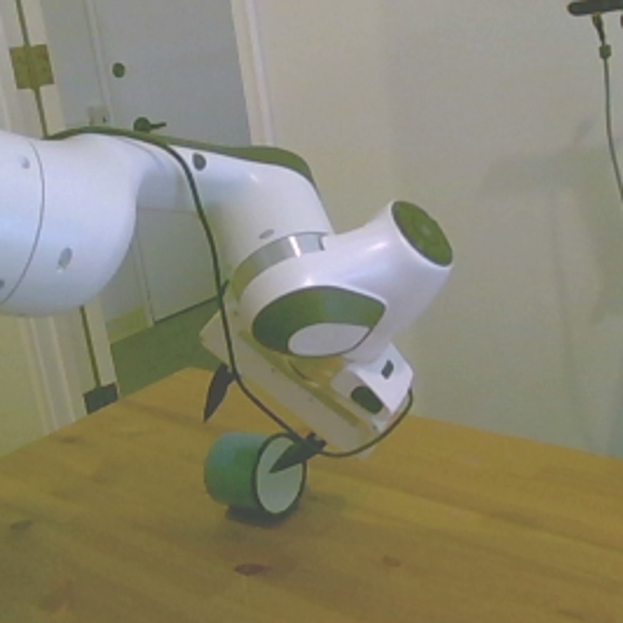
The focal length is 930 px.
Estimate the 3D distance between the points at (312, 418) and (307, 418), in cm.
0.5
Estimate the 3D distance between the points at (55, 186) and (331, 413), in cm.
42.3
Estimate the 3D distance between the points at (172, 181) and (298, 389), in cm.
27.0
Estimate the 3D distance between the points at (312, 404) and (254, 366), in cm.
6.6
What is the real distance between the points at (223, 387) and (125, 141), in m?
0.356
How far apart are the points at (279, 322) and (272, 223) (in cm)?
7.9
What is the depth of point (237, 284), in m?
0.721
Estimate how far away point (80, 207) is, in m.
0.532
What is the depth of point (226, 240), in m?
0.737
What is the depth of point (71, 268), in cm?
53.4
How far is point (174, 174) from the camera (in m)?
0.685
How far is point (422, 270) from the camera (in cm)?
72.8
